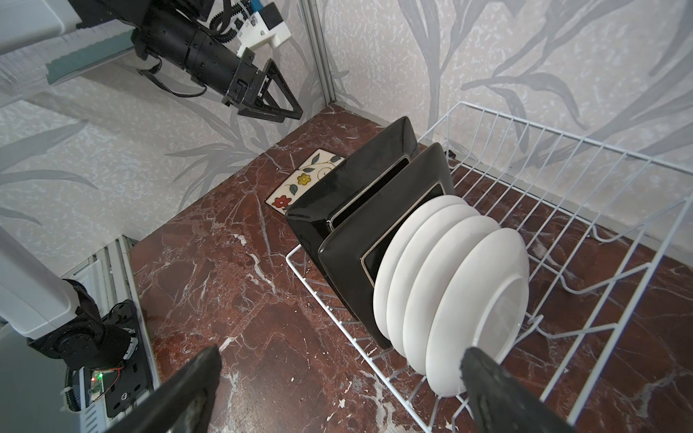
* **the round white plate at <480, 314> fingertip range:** 20.7 centimeters.
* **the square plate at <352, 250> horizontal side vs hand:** Right.
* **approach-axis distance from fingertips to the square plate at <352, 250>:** 15.4 centimeters.
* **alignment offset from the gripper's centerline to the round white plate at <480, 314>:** 14.3 centimeters to the right, then 10.0 centimeters down.
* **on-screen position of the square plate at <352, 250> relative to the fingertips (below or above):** Above.
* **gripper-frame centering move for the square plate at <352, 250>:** 1.8 centimeters to the right, then 5.7 centimeters down.
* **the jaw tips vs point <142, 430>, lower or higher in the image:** Higher.
